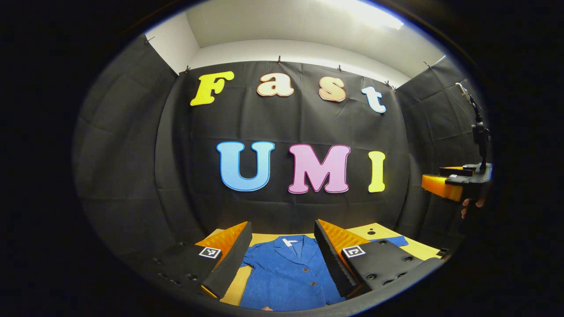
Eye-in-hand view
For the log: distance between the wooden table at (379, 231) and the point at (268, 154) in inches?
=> 35.8
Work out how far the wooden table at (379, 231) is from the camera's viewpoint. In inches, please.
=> 25.4
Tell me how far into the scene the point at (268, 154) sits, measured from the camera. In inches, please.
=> 31.0
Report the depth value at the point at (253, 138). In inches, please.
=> 31.3
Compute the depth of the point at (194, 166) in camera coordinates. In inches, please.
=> 31.5
